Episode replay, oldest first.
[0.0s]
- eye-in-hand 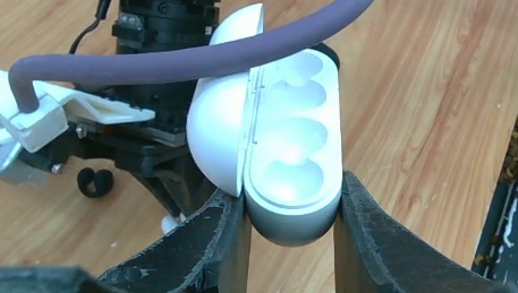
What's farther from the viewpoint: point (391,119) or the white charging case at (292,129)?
point (391,119)

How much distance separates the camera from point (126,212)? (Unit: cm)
37.5 centimeters

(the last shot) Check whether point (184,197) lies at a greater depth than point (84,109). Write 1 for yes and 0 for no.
1

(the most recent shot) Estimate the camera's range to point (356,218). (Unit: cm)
10.4 centimeters

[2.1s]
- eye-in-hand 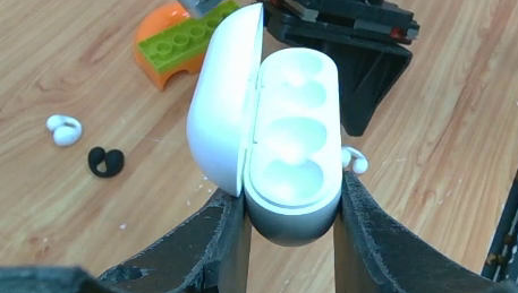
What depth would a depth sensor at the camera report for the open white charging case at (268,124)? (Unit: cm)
12.6 centimeters

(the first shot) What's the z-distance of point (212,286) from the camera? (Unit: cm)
7.3 centimeters

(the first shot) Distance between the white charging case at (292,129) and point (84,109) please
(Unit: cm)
13.9 centimeters

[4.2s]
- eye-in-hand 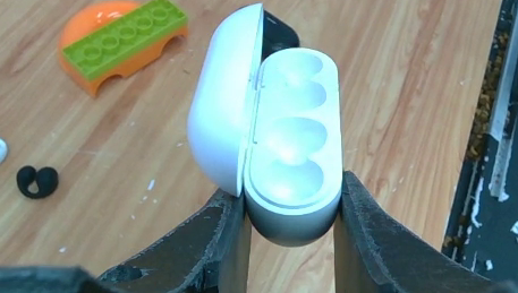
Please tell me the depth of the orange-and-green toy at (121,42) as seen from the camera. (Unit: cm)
38.5 centimeters

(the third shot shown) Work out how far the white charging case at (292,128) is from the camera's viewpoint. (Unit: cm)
12.6 centimeters

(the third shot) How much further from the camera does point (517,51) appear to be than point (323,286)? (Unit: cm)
13.5 centimeters

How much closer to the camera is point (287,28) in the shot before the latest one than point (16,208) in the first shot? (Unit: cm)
8.6 centimeters

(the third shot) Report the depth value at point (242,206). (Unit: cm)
11.4 centimeters

